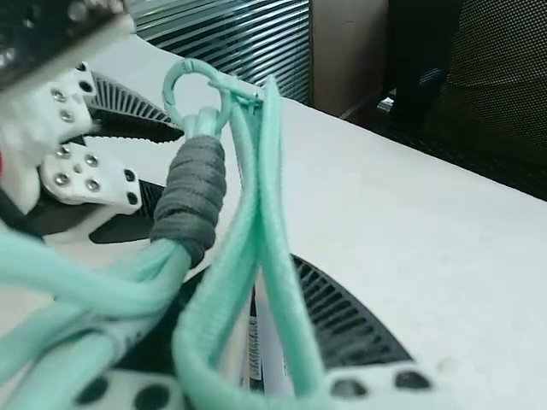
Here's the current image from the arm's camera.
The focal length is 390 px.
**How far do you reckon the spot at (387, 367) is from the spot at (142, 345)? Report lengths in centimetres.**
~5.2 cm

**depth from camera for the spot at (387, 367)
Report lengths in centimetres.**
~7.9 cm

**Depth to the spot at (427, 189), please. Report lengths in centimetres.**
~38.5 cm

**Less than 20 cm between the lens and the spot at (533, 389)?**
No

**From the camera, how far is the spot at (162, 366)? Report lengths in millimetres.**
~80 mm

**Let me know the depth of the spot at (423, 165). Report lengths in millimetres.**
~409 mm

